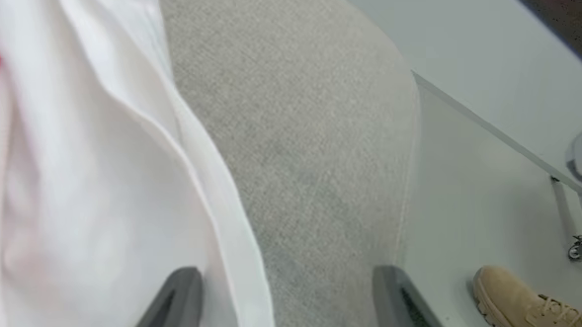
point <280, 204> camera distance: 214 millimetres
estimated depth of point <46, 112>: 115 millimetres
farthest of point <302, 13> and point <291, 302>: point <302, 13>
